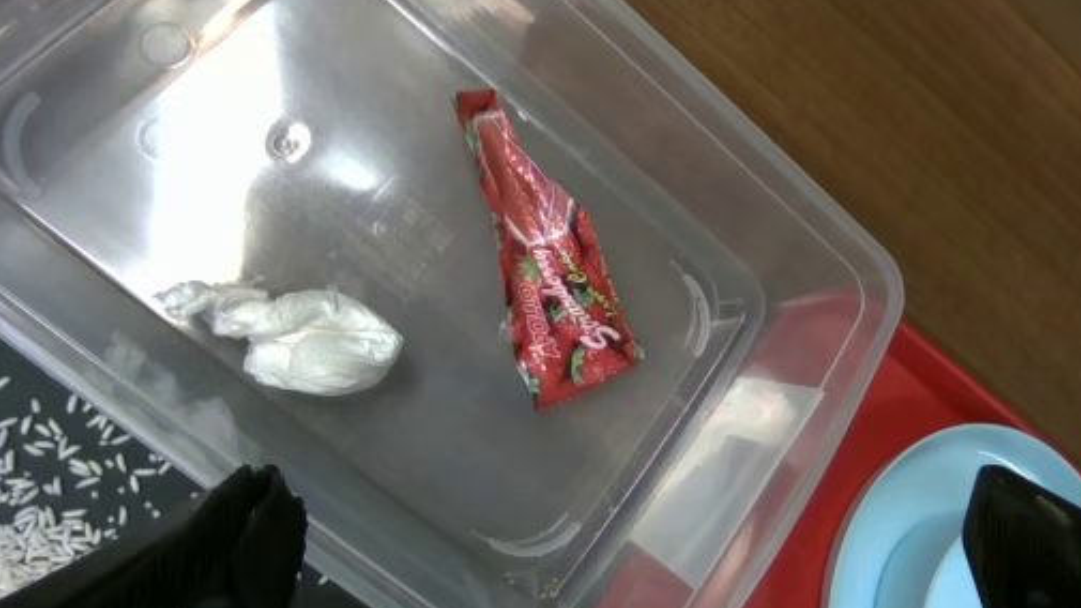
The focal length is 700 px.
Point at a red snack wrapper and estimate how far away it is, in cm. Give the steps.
Pixel: (574, 341)
Opposite edges: (474, 92), (592, 388)
Apparent size = sqrt((592 - 474)**2 + (388 - 92)**2) = 319 px
Actual size ~ 13.6 cm
Distance = focal length * actual size / apparent size = 700 * 13.6 / 319 = 29.8 cm
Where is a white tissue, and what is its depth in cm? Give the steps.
Pixel: (322, 343)
Opposite edges: (272, 385), (282, 295)
Apparent size = sqrt((282 - 272)**2 + (385 - 295)**2) = 91 px
Actual size ~ 3.2 cm
Distance = focal length * actual size / apparent size = 700 * 3.2 / 91 = 24.6 cm
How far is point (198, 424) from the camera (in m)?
0.195
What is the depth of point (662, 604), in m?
0.235
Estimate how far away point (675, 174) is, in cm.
31.0
